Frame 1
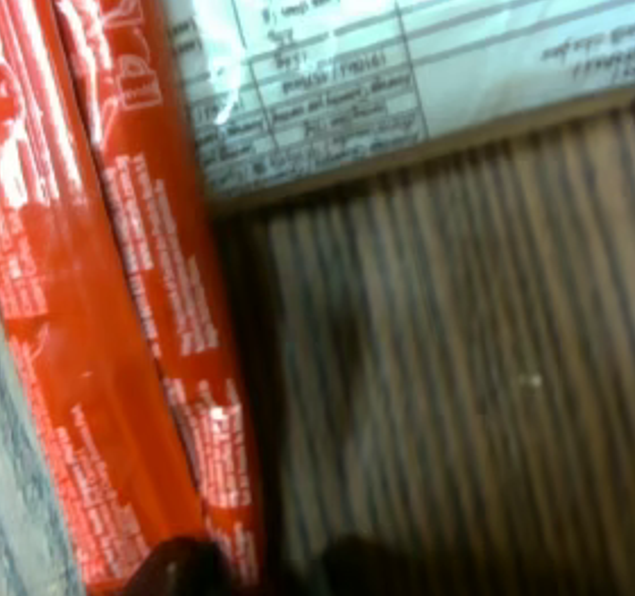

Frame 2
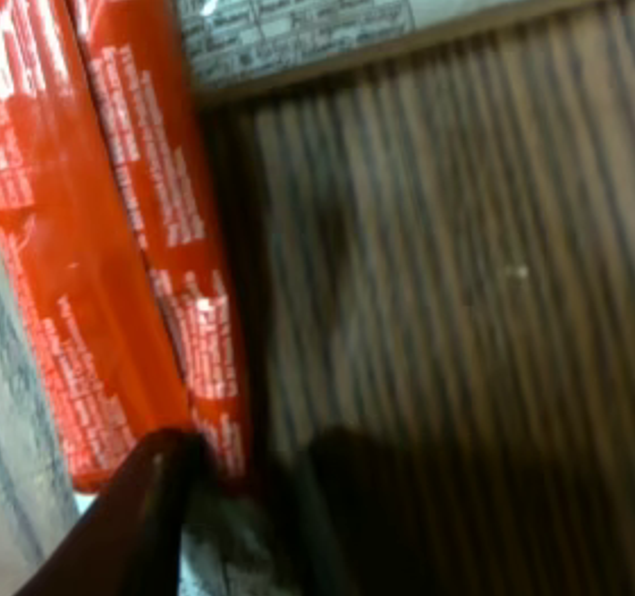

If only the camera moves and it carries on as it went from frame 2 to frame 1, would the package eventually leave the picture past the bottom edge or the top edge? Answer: the bottom edge
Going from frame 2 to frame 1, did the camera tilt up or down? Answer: up
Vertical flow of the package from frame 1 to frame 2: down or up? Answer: up
